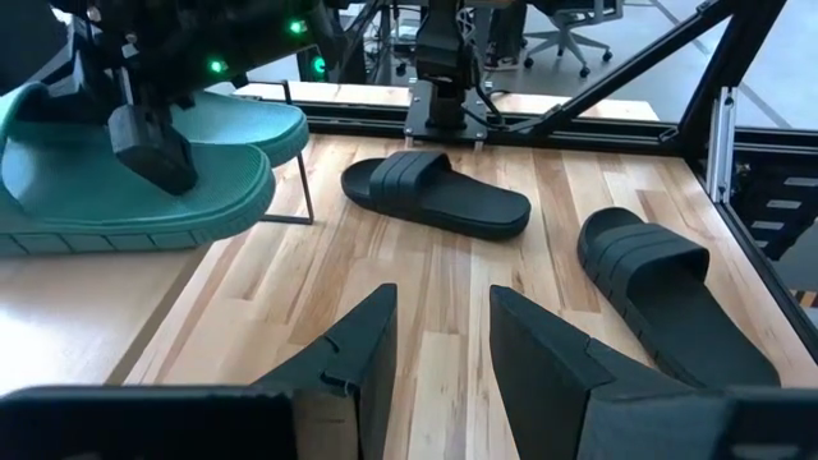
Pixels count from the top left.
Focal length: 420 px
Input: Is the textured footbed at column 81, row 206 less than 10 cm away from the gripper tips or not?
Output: no
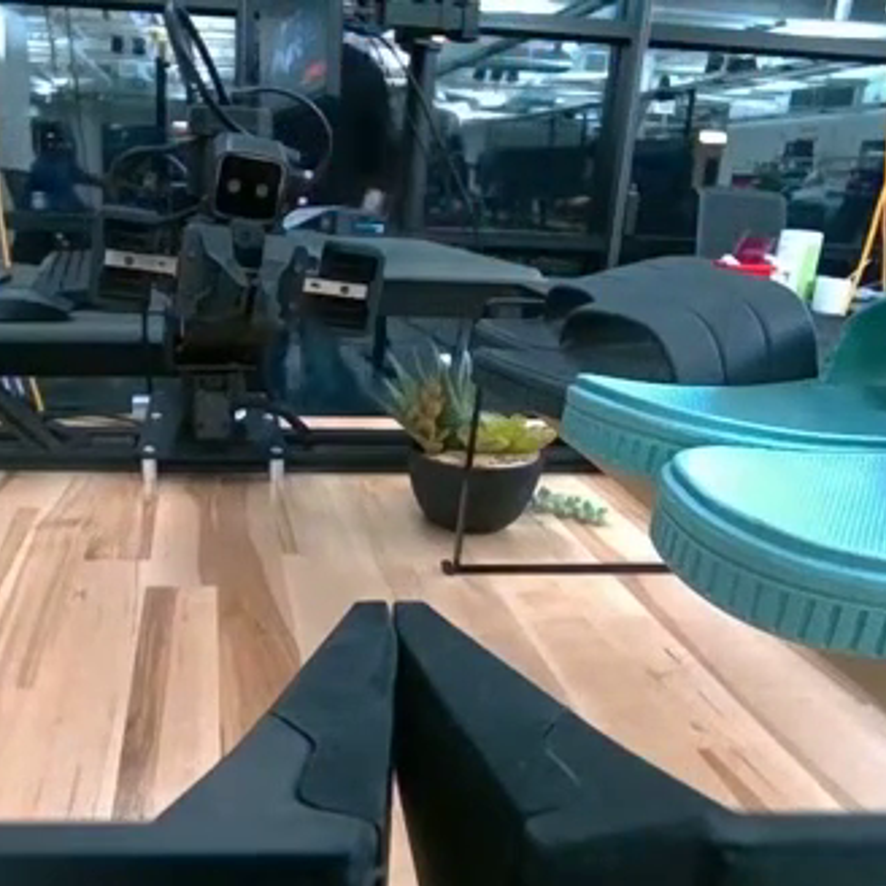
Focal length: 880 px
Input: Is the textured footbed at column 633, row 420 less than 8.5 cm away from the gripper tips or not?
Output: no
